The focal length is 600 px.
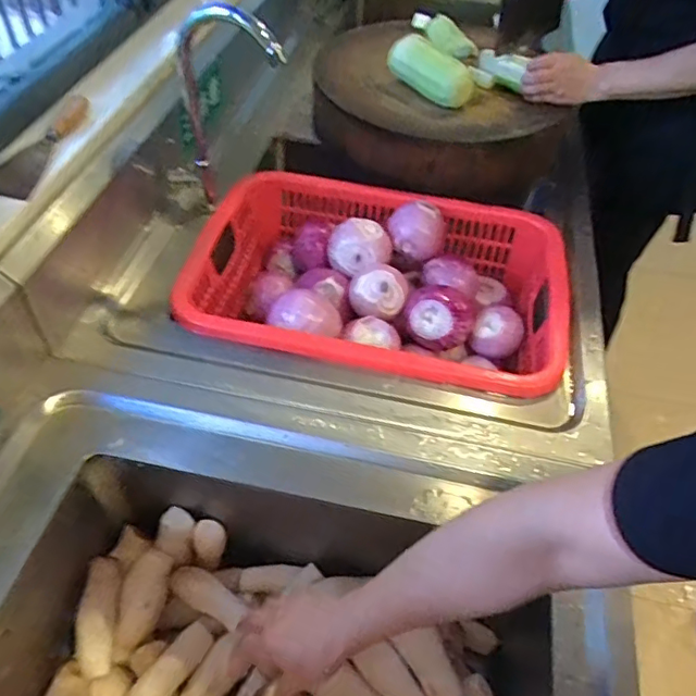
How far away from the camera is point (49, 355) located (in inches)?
27.74

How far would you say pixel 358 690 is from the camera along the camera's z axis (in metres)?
0.68

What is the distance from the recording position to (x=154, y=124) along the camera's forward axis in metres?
0.81

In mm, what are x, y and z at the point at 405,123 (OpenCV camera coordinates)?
(89, -349, 941)

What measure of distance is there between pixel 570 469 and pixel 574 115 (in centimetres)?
62.2

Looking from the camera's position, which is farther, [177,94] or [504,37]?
[504,37]

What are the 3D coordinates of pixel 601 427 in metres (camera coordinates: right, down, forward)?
(0.288, 0.091, 0.686)

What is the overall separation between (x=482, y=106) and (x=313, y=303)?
0.47m

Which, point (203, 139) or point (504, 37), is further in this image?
point (504, 37)

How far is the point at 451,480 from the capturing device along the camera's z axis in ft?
2.12

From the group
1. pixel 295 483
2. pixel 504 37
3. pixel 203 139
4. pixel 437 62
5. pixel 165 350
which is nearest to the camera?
pixel 295 483

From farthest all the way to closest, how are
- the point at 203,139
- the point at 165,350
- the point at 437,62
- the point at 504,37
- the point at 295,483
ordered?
the point at 504,37
the point at 437,62
the point at 203,139
the point at 165,350
the point at 295,483

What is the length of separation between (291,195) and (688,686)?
1246mm

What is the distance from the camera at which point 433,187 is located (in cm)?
109.8

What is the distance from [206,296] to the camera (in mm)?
840

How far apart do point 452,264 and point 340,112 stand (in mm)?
312

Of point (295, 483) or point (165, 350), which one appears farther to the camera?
point (165, 350)

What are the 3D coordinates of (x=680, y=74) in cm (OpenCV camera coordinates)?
(56.0, -46.1, 101.9)

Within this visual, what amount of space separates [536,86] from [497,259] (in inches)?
11.22

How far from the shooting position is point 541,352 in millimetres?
773

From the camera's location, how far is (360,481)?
0.64m

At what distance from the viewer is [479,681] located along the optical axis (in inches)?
26.94

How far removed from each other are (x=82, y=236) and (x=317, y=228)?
33.6 centimetres
